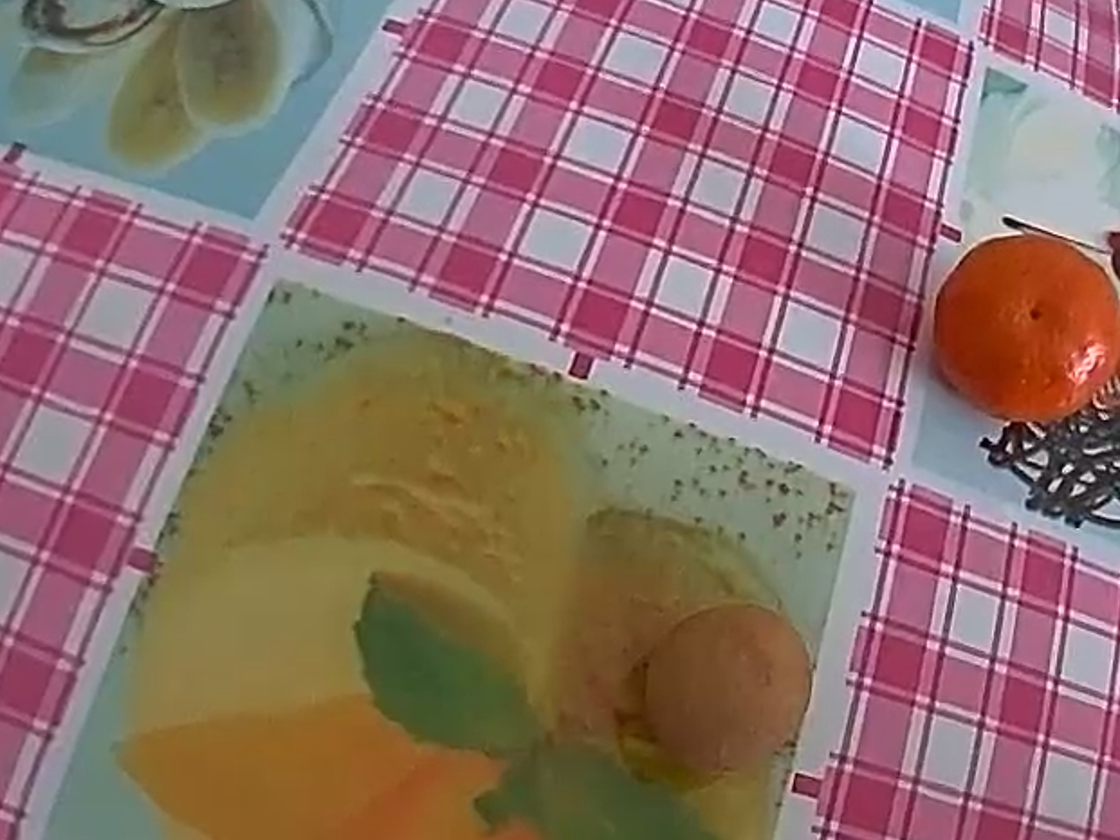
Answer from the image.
To drag a cursor across this photo from the orange at (1027, 319) to the small round tan-brown fruit at (725, 685), which way would you move the mouse, right or left?
Answer: left
Which side of the orange at (1027, 319), right or left, should a spoon go if it must sit between the orange at (1027, 319) and the small round tan-brown fruit at (725, 685) in the picture?
Answer: left
